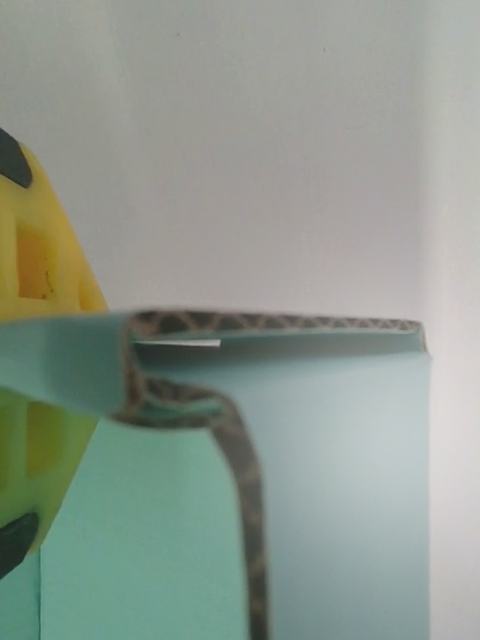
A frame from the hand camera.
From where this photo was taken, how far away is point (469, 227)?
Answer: 337 mm
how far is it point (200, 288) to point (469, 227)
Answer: 209 mm
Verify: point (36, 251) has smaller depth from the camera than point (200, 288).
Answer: yes
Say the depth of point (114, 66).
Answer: 214 mm
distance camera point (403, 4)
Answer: 258 mm
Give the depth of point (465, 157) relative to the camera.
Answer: 313 mm
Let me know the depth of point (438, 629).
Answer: 554 mm
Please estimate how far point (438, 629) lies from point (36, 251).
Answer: 681 mm
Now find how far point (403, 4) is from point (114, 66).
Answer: 165 mm
